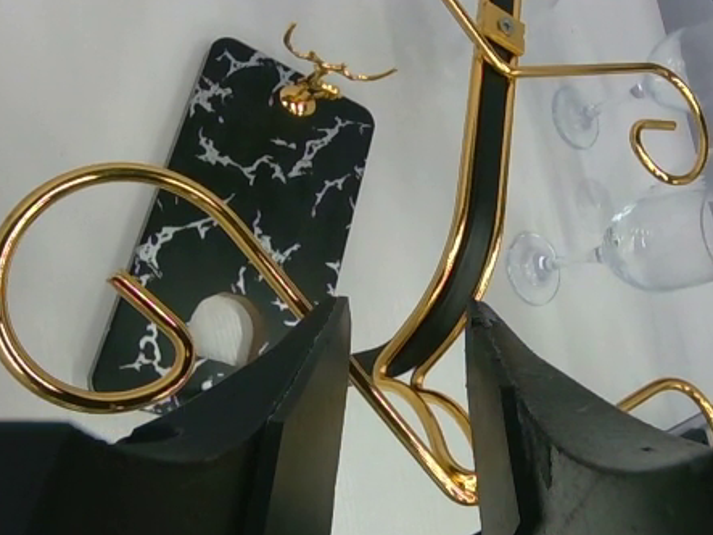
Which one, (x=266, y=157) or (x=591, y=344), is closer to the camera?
(x=266, y=157)

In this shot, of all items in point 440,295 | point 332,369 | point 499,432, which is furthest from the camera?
point 440,295

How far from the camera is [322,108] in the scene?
0.486 m

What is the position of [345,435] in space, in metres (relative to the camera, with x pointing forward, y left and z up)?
(0.476, 0.008, -0.125)

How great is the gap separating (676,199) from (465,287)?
0.321 meters

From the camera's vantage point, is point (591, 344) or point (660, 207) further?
point (591, 344)

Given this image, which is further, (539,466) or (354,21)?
(354,21)

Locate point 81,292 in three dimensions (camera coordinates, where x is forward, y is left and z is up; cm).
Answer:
(40.0, 16.9, -1.5)

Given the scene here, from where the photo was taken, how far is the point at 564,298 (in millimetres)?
615

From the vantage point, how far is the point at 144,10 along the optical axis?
445 mm

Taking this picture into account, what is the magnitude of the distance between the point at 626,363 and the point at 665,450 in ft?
2.202

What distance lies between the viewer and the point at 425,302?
0.202 meters

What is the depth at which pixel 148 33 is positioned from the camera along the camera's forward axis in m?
0.444

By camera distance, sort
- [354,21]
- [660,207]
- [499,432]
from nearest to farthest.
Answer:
[499,432] < [660,207] < [354,21]

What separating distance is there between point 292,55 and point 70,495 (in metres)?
0.498

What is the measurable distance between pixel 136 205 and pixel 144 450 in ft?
1.256

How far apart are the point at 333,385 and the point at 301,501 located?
3.2 centimetres

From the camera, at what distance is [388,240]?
520 millimetres

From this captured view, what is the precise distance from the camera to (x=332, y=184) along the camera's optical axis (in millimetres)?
480

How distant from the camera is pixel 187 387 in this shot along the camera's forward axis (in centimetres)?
40.8

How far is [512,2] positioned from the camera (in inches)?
9.38

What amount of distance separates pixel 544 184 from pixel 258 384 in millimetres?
578

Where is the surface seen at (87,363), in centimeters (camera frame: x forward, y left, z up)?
(39.6, 16.3, -5.8)
